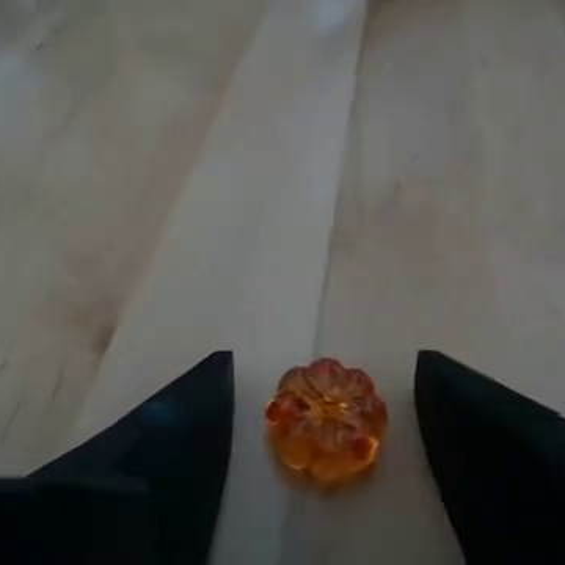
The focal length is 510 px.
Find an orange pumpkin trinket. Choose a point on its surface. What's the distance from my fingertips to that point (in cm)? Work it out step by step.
Where the fingertips would meet: at (320, 373), depth ≈ 10.9 cm
Orange pumpkin trinket: at (325, 419), depth ≈ 9.3 cm
Ahead = object depth - fingertip depth = 9.3 - 10.9 = -1.6 cm
Right of the fingertips ≈ -0.1 cm
Down from the fingertips ≈ 0.6 cm
Total distance = sqrt(ahead^2 + right^2 + down^2) = sqrt((-1.6)^2 + (-0.1)^2 + 0.6^2) = 1.7 cm
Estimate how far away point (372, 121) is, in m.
0.173
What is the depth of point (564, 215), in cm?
14.7
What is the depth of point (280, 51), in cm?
20.1
